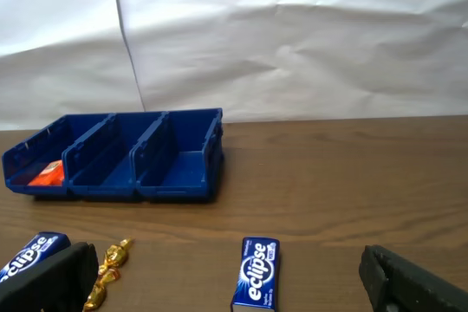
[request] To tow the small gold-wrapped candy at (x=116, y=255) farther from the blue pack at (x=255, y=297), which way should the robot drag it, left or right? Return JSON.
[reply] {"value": "left"}
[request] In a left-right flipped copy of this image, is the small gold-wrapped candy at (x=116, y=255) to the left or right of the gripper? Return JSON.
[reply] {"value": "right"}
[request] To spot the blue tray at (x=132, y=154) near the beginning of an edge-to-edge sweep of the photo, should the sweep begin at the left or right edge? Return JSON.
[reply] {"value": "left"}
